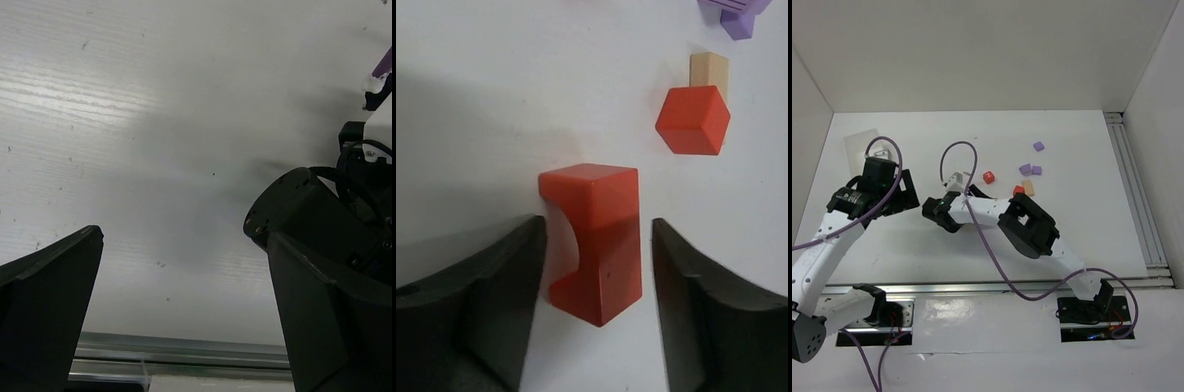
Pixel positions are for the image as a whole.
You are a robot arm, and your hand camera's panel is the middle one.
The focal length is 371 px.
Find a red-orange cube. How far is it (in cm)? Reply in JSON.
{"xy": [692, 120], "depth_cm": 20.2}
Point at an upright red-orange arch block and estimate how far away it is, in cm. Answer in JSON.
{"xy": [593, 238], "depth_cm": 13.5}
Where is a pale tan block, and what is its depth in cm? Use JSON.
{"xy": [710, 71], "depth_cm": 23.3}
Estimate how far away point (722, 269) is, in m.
0.093
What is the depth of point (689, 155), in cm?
25.0
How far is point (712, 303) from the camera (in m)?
0.065
